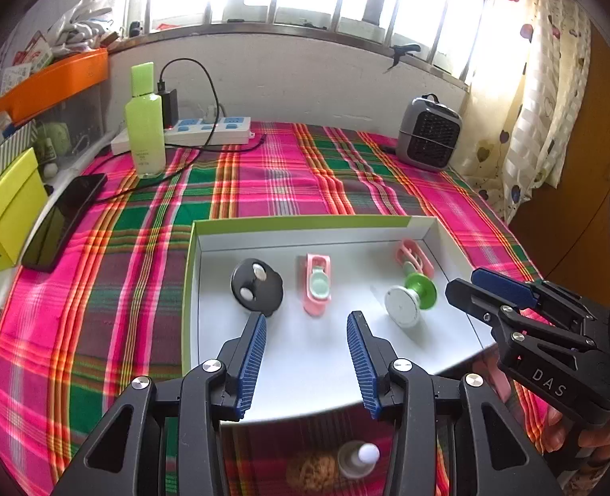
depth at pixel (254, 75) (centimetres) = 43
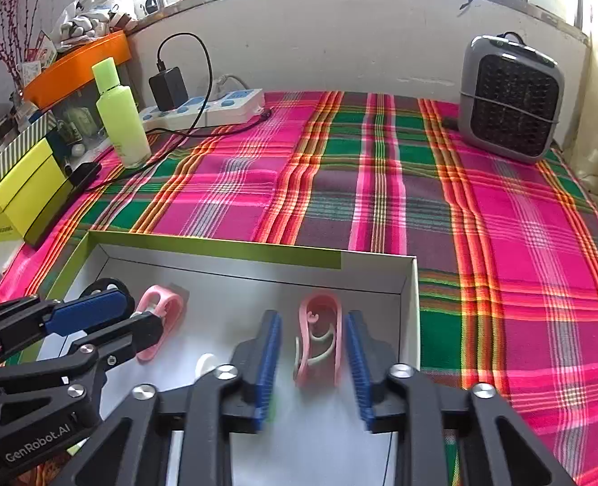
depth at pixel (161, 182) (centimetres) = 27
